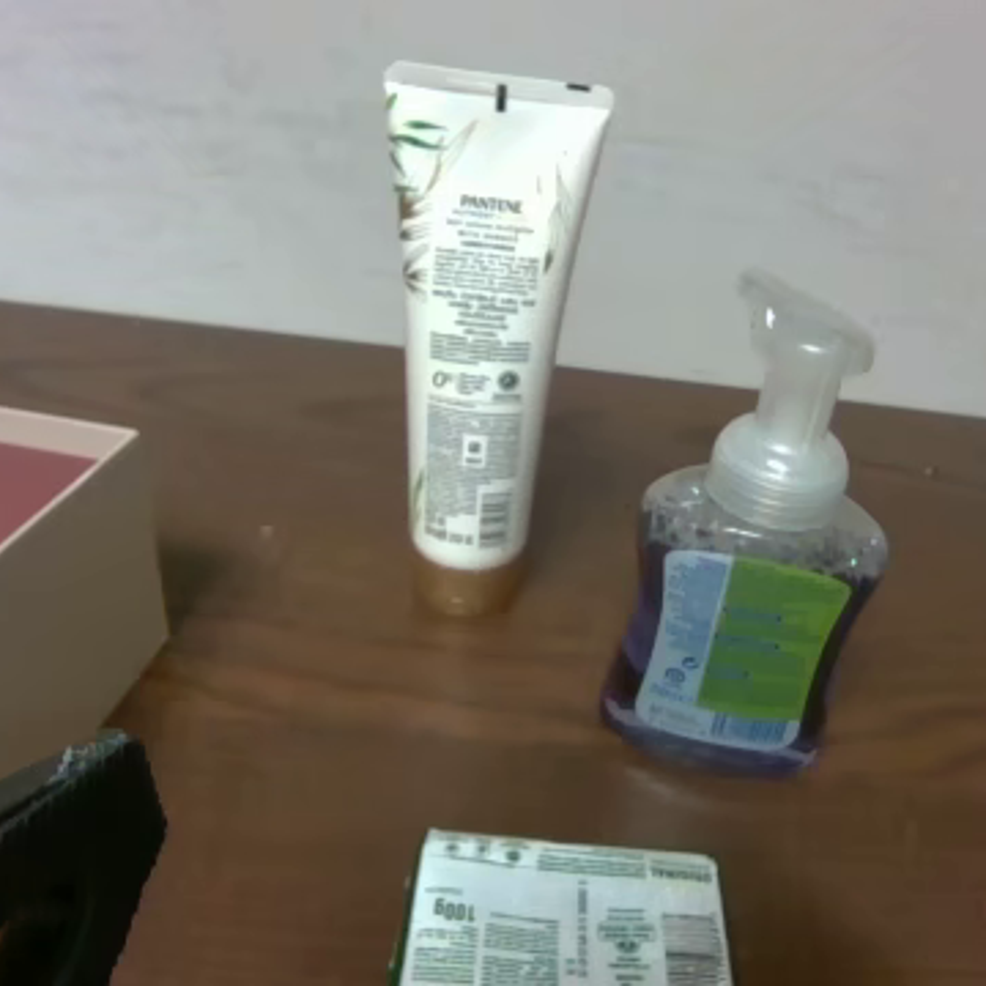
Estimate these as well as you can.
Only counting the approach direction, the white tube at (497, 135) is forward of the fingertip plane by 24.7 centimetres.
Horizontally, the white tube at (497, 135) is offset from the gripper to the left.
